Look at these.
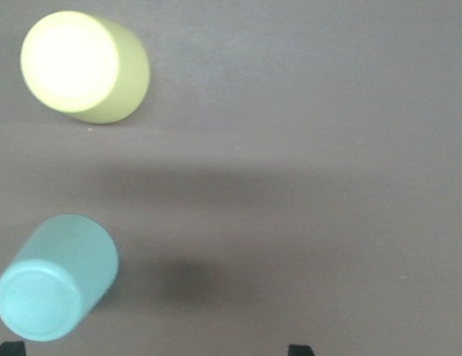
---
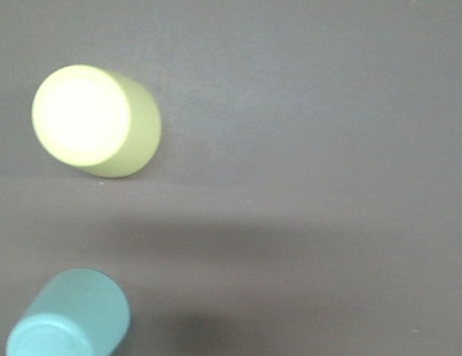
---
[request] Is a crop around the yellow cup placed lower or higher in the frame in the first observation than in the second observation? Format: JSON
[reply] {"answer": "higher"}
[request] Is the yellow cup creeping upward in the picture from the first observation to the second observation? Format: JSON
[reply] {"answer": "no"}
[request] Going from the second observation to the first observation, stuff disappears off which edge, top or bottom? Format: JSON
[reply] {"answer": "top"}
